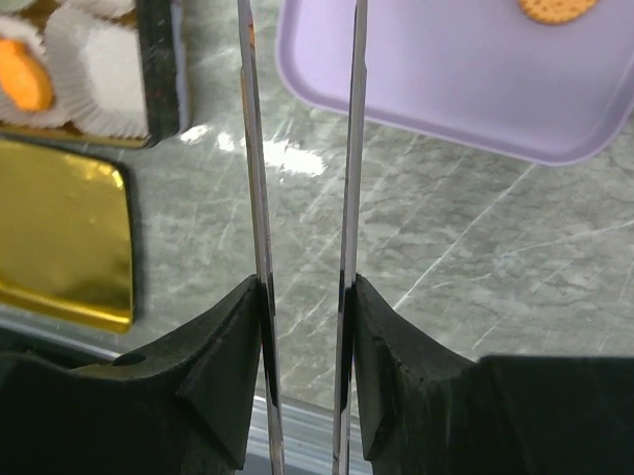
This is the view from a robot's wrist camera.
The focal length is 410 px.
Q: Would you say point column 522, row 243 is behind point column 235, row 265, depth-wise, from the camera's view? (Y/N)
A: N.
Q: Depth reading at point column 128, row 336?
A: 42.2 cm.
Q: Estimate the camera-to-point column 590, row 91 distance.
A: 24.9 cm.
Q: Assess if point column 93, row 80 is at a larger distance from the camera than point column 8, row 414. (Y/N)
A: Y.
